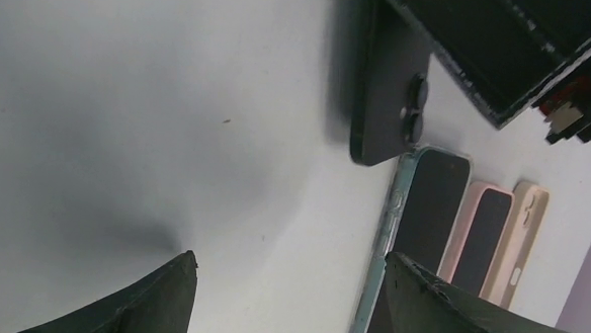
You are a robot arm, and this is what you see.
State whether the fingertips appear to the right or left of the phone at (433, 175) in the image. left
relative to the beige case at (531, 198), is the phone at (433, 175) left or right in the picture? left
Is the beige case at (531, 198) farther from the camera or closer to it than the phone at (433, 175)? farther
